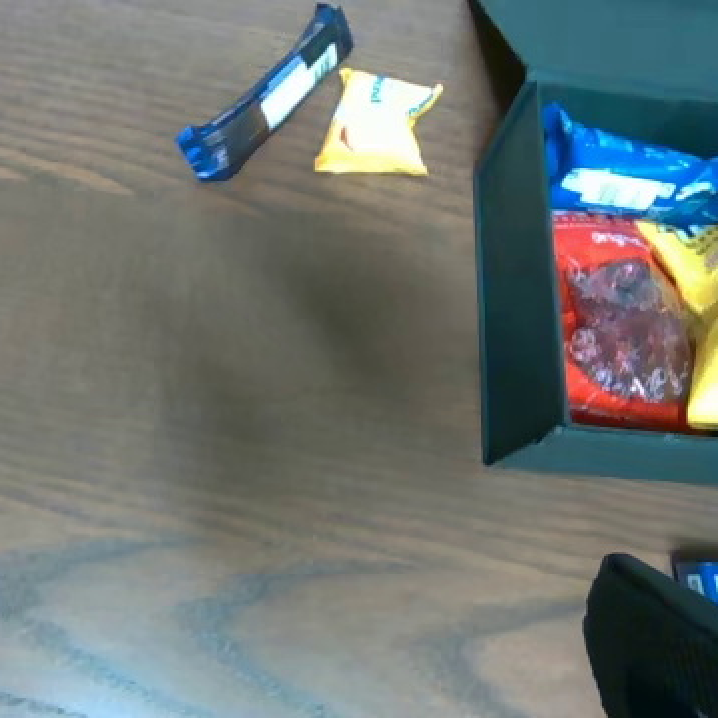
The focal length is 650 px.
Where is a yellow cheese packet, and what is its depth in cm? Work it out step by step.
Position in the image: (371, 146)
Endpoints: (371, 169), (386, 79)
Apparent span = √((386 - 371)² + (169 - 79)²) = 91 px
Actual span ≈ 5.3 cm
Depth = focal length · actual span / apparent span = 650 · 5.3 / 91 = 37.9 cm
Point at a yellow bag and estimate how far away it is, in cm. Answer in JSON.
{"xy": [713, 258], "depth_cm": 33.7}
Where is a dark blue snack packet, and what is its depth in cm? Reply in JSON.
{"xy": [216, 142], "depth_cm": 35.5}
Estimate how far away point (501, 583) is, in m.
0.311
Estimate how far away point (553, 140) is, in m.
0.329
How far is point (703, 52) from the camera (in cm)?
36.9
